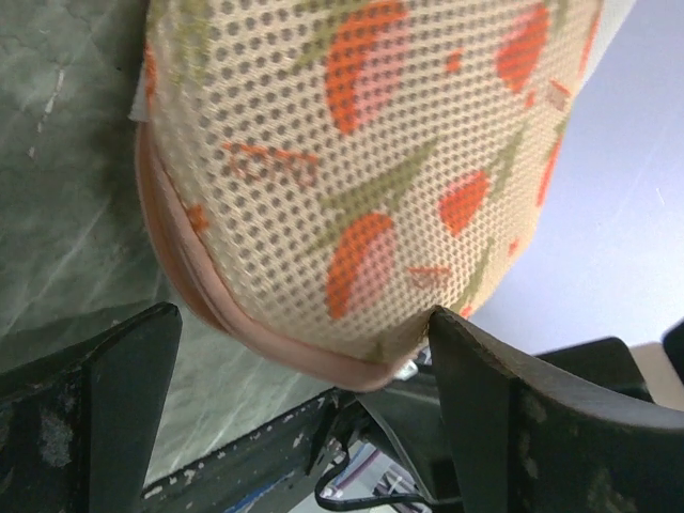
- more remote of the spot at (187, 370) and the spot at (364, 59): spot at (187, 370)
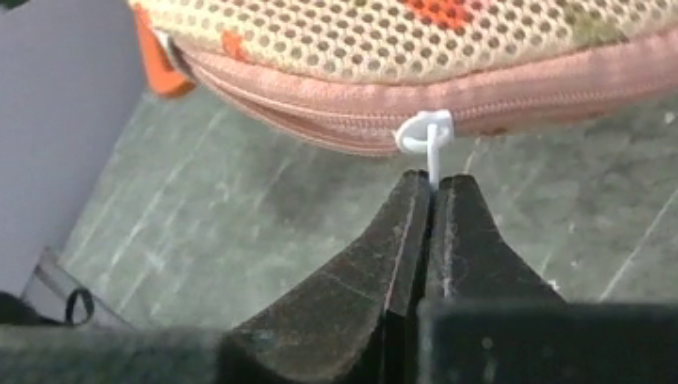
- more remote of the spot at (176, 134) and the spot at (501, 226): spot at (176, 134)
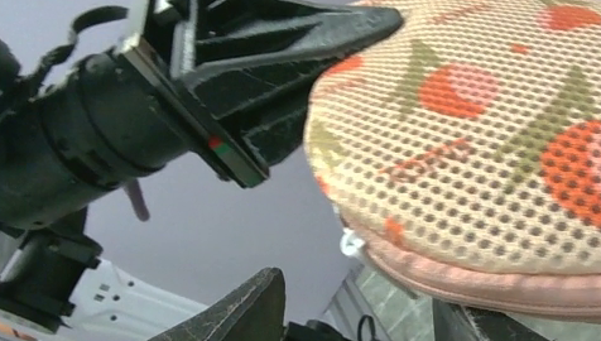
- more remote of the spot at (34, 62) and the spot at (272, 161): spot at (34, 62)
